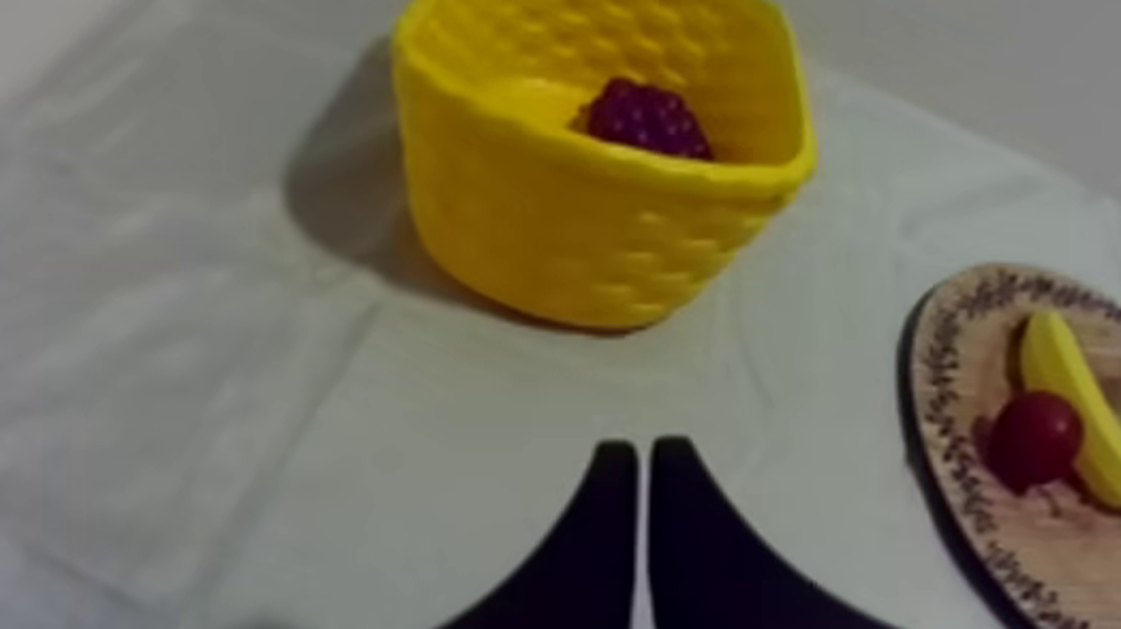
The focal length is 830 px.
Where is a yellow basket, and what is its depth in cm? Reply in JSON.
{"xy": [548, 212], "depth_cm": 32.8}
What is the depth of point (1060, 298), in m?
0.523
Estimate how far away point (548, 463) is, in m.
0.336
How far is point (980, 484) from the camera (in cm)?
37.8
